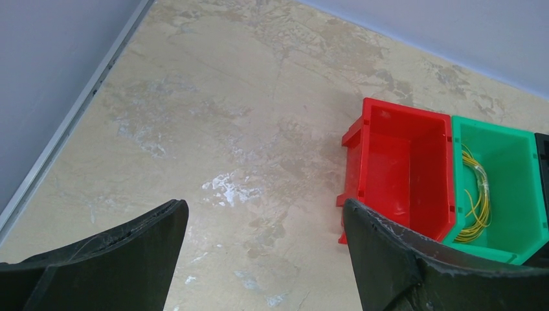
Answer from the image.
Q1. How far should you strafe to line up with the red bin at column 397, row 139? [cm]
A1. right 18.9 centimeters

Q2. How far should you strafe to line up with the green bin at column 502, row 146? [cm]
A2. right 32.7 centimeters

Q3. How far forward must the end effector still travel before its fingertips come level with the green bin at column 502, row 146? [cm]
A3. 19.6 centimeters

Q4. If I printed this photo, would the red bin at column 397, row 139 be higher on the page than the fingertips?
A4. yes

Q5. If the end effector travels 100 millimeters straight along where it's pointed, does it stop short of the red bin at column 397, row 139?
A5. yes

